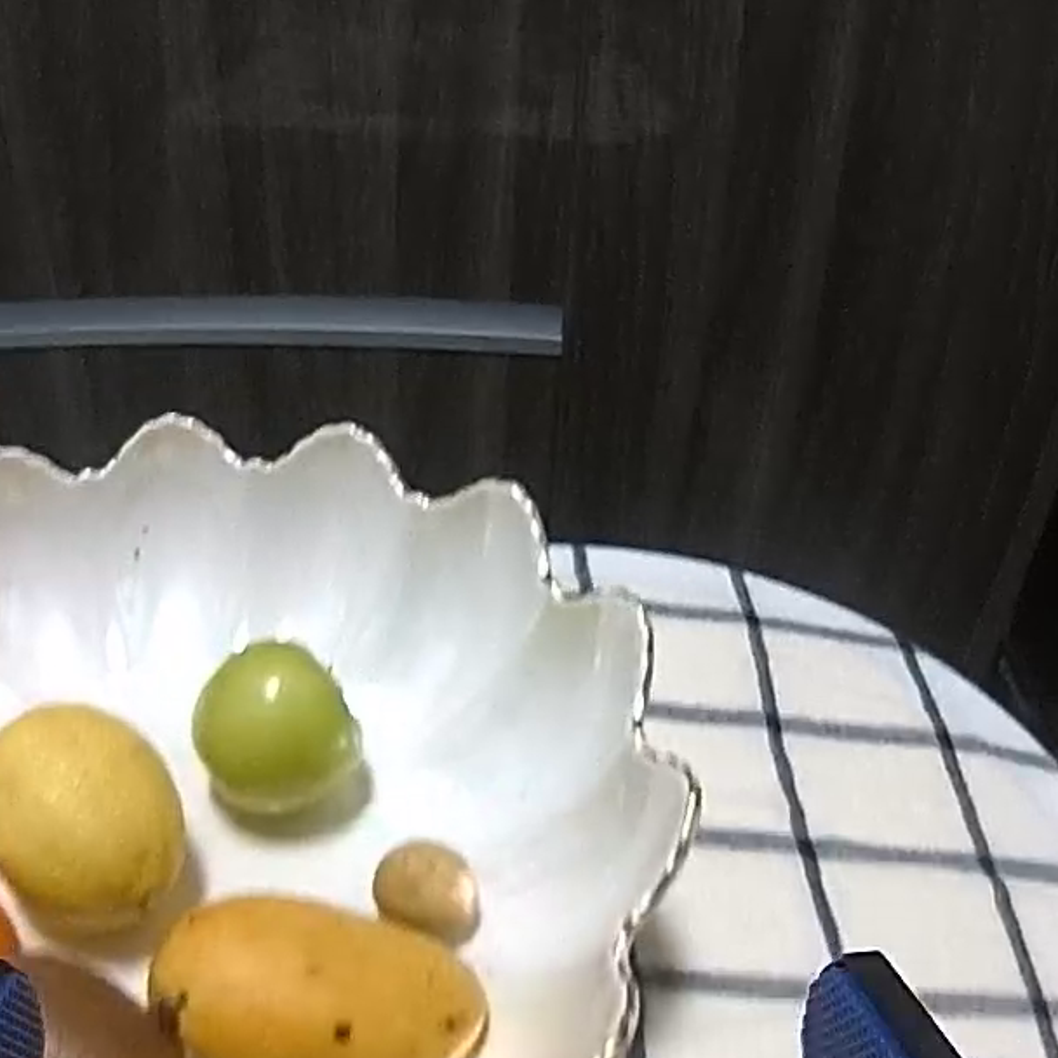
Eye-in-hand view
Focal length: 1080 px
[request] If you ran np.flipud on the photo, which side would the green fruit near <274, 729> appear on, right or left?
[reply] Left.
[request] Suppose the green fruit near <274, 729> got nudged directly away from the lemon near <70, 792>. Would it move to the left or right in the image?
[reply] Right.
[request] When the lemon is dragged toward the photo's centre, which side of it trails, right or left?
[reply] Left.
